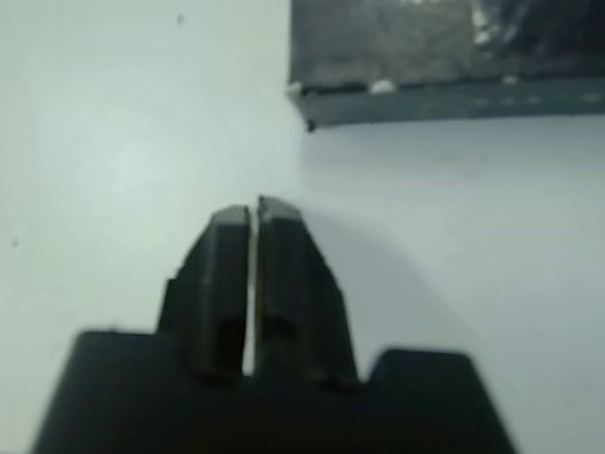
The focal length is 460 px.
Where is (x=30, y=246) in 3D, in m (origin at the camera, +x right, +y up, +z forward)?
(-0.083, -0.006, 0.131)

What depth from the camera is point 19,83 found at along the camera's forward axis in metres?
0.133

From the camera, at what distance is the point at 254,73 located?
0.121 m

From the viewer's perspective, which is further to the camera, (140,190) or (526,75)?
(140,190)

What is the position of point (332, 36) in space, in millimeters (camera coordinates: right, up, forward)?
(5, 36, 90)

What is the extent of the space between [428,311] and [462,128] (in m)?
0.043

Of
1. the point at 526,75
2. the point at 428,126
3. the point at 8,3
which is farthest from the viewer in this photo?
the point at 8,3

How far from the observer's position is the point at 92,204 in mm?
128

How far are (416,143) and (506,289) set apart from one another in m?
0.040

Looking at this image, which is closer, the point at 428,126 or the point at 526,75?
the point at 526,75

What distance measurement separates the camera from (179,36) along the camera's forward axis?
0.408ft

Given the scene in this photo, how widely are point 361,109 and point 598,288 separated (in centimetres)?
6.5

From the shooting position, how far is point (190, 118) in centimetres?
12.4

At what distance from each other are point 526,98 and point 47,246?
0.128 metres

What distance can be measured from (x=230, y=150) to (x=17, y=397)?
0.331ft

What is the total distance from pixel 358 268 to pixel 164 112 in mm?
67

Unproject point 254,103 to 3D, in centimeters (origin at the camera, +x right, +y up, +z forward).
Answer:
(-1.3, 3.2, 12.1)

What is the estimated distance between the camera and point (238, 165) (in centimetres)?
12.1

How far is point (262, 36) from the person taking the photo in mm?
120

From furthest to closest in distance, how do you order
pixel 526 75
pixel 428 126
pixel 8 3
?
1. pixel 8 3
2. pixel 428 126
3. pixel 526 75

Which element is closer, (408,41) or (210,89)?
(408,41)

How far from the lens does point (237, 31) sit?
12.2 centimetres

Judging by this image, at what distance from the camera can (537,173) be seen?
110 mm
